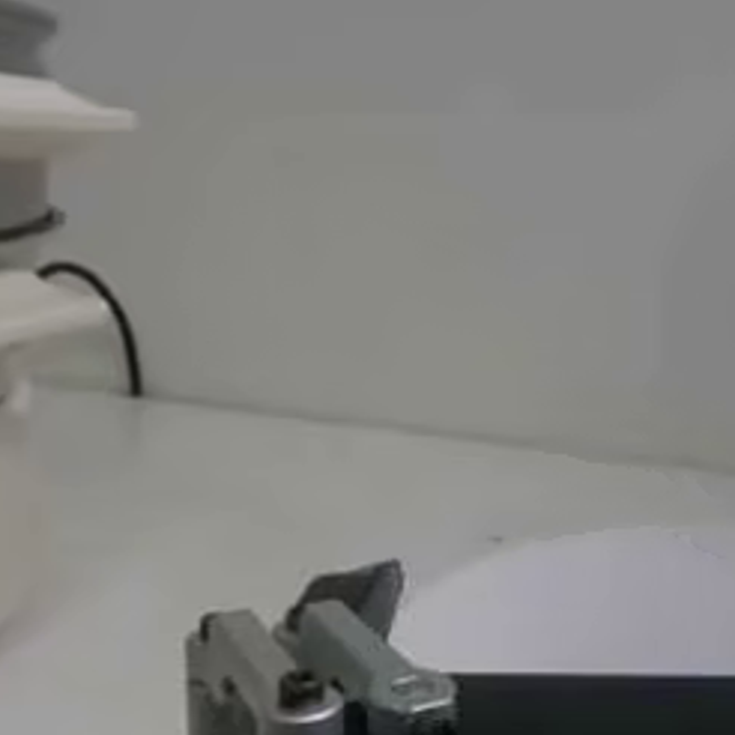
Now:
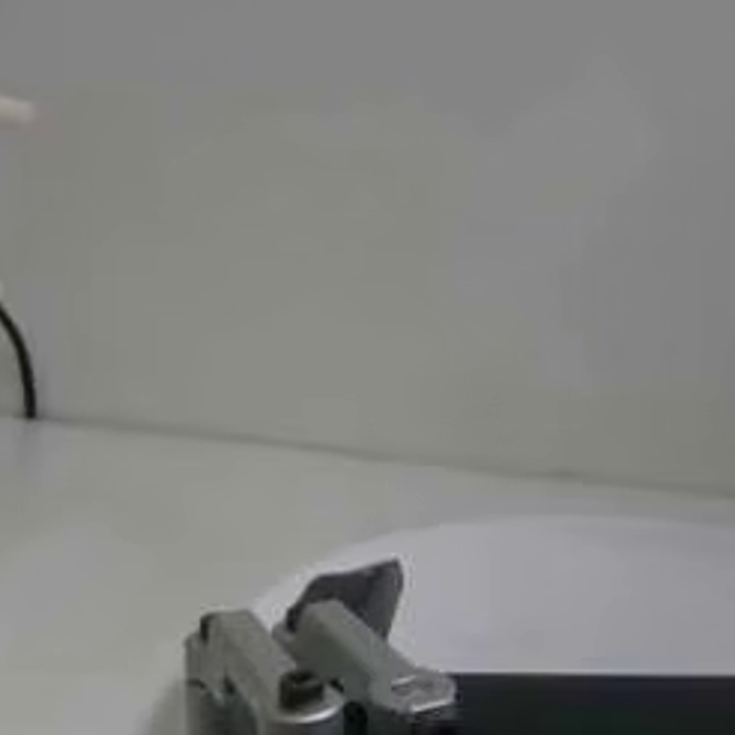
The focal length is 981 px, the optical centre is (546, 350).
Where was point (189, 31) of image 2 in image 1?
[287, 1]
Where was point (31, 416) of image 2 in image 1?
[136, 394]
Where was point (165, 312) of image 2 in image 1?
[265, 292]
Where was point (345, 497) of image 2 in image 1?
[448, 490]
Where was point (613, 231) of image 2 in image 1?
[728, 211]
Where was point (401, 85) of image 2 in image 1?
[505, 56]
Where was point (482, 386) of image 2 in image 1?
[587, 372]
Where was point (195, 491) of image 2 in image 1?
[298, 482]
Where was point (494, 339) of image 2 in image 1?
[600, 323]
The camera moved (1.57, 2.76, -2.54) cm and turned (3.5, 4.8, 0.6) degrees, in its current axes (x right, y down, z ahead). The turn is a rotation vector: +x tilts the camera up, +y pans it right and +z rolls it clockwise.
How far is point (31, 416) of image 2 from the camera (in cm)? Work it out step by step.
Match in image 1: (136, 394)
Lens distortion: small
With the camera's turn undone = (136, 394) rotated by (-3.5, -4.8, -0.6) degrees = (34, 462)
Parallax in y = 462 - 416 = 46 px
Pixels from centre = 462 - 350 = 112 px
Depth = (focal length * move down - pixels from centre * move ahead) / parallax = (981 * 2.76 - 112 * (-2.54)) / 46 = (2707.56 - (-284.48)) / 46 = 2992.04 / 46 = 65.0 cm
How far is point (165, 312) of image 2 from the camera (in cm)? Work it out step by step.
Match in image 1: (265, 292)
Lens distortion: small
With the camera's turn undone = (265, 292) rotated by (-3.5, -4.8, -0.6) degrees = (174, 355)
Parallax in y = 355 - 312 = 43 px
Pixels from centre = 355 - 350 = 5 px
Depth = (focal length * move down - pixels from centre * move ahead) / parallax = (981 * 2.76 - 5 * (-2.54)) / 43 = (2707.56 - (-12.7)) / 43 = 2720.26 / 43 = 63.3 cm
